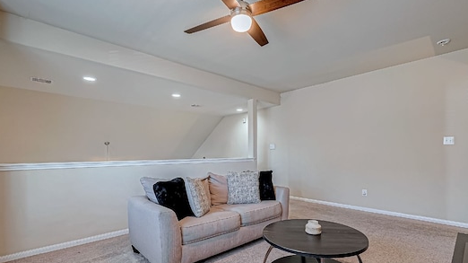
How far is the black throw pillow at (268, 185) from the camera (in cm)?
310.0
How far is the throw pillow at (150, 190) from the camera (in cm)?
252.0
